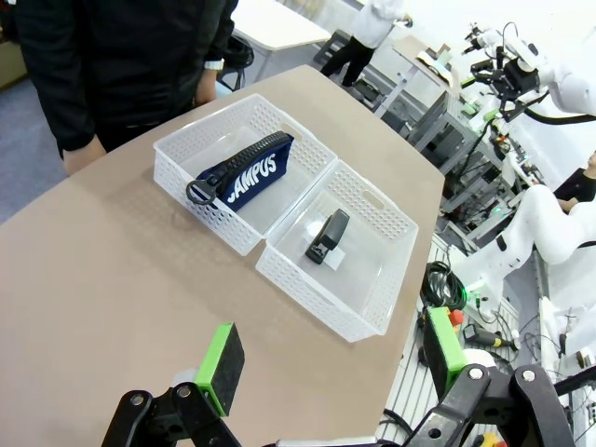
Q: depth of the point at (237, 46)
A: Approximately 175.0 centimeters.
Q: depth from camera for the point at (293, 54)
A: That's 331.1 centimeters.
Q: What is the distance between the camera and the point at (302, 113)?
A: 83.3 centimeters or so.
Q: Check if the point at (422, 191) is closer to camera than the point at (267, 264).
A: no
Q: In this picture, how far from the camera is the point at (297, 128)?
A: Roughly 65.1 centimeters.
